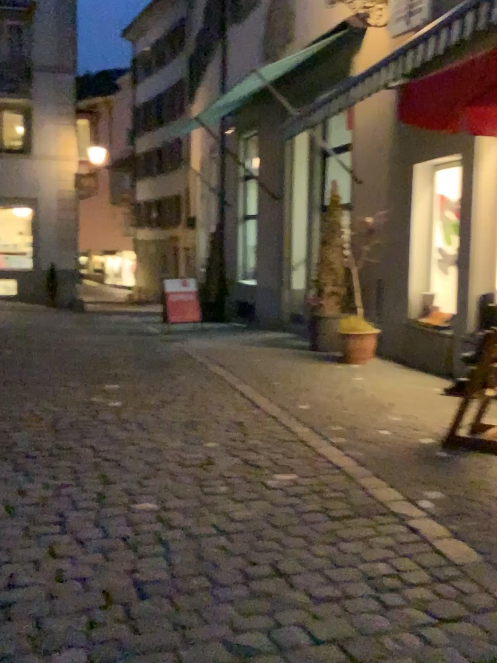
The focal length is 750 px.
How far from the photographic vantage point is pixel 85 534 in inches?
131

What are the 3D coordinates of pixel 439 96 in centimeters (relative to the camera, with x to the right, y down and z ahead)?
(74, -91, 287)

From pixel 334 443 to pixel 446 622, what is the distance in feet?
7.48

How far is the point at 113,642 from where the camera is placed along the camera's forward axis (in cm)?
244

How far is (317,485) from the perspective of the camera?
13.3 ft

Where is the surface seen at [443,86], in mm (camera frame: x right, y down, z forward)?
(751, -947, 2848)

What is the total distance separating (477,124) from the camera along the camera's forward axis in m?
3.71

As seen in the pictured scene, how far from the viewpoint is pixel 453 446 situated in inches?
183

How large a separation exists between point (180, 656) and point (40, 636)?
0.48 metres

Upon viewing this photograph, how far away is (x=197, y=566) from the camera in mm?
3025

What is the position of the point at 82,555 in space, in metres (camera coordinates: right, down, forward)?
(-0.68, 0.91, 3.10)

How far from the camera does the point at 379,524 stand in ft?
11.5

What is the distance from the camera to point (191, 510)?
3.67m

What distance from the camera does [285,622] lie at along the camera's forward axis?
2583 mm
